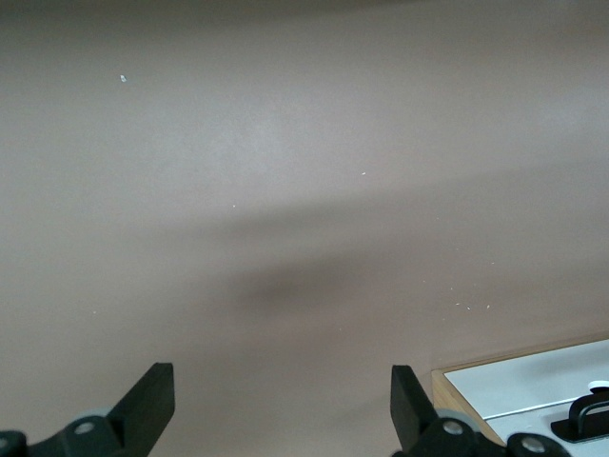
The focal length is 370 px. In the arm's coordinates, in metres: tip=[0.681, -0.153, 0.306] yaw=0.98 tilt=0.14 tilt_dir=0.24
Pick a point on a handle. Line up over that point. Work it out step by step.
Handle: pixel (589, 419)
Where the gripper would land: (273, 238)
Gap right in the picture ~ 0.331 m
Gap up in the picture ~ -0.187 m
Picture right, in the arm's axes = (cos(yaw), sin(yaw)) = (cos(0.98), sin(0.98)) = (0.557, 0.830)
Picture up, in the arm's axes = (-sin(yaw), cos(yaw)) = (-0.830, 0.557)
Move = gap right * picture right + gap up * picture up = 0.331 * (0.557, 0.830) + (-0.187) * (-0.830, 0.557) = (0.340, 0.171) m
New position = tip + move = (0.681, -0.153) + (0.340, 0.171) = (1.021, 0.018) m
Distance to move = sqrt(0.340**2 + 0.171**2) = 0.381 m
Lined up already (within 0.02 m)? 0.381 >= 0.02, so no
